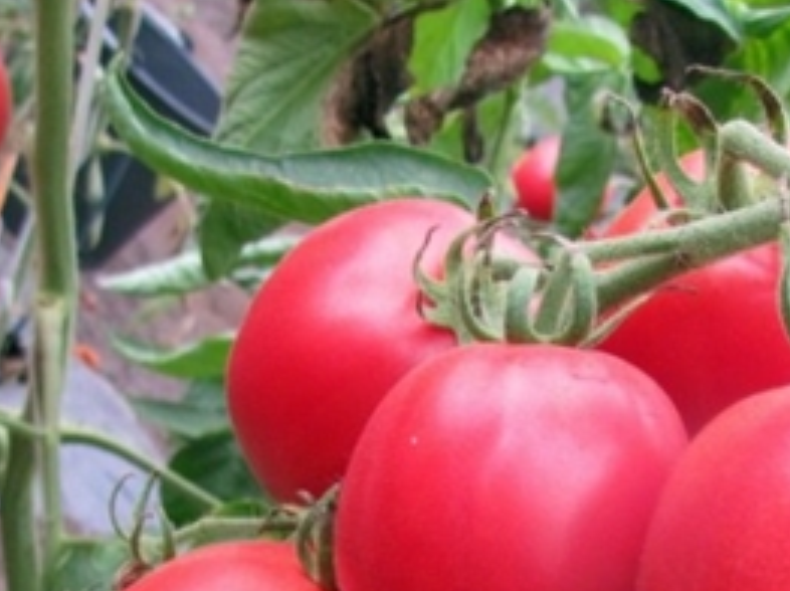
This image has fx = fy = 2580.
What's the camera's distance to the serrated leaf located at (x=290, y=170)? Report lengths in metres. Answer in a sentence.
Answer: It's about 0.500 m away.
